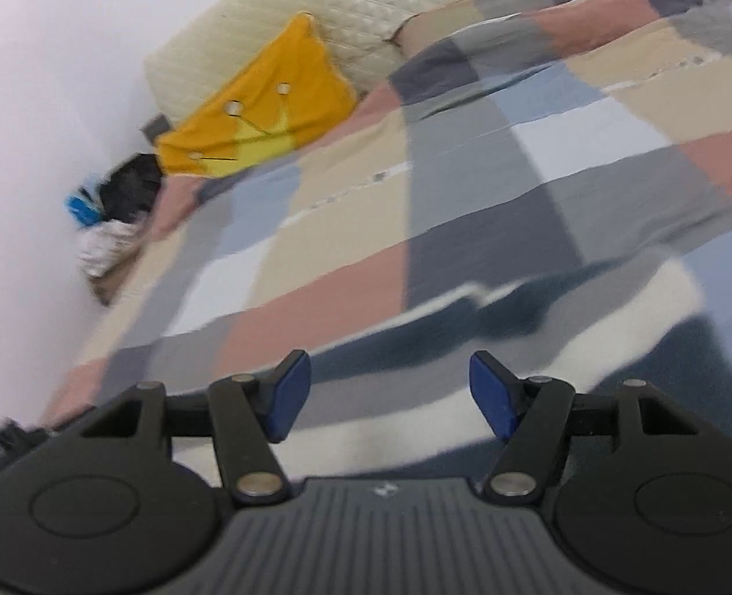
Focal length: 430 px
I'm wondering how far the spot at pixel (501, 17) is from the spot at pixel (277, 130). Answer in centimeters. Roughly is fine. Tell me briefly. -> I'd say 64 cm.
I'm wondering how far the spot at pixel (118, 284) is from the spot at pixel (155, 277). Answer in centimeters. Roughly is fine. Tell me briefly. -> I'd say 63 cm.
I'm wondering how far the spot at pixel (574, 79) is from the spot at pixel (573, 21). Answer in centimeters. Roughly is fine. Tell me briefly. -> I'd say 19 cm.
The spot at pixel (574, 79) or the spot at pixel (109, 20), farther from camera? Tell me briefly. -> The spot at pixel (109, 20), it's more distant.
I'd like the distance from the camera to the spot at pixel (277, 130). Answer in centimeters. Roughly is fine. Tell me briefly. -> Around 106 cm.
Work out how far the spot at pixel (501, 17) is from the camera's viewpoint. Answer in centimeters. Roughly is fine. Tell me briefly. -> Close to 82 cm.
